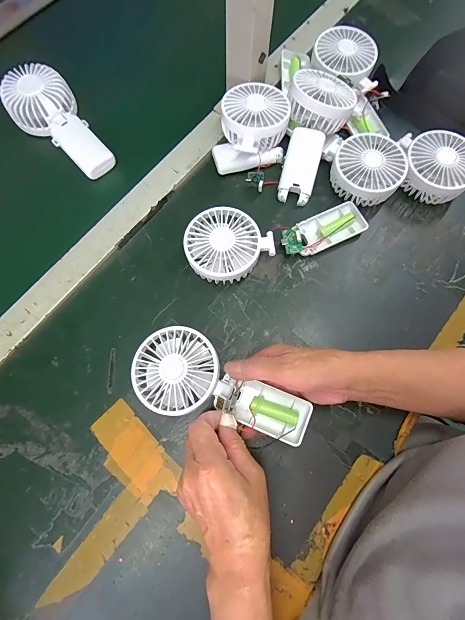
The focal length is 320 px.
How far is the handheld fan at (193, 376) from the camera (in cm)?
32.0
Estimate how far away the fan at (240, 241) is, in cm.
38.9
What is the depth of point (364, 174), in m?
0.383
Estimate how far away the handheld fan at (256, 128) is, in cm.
41.7
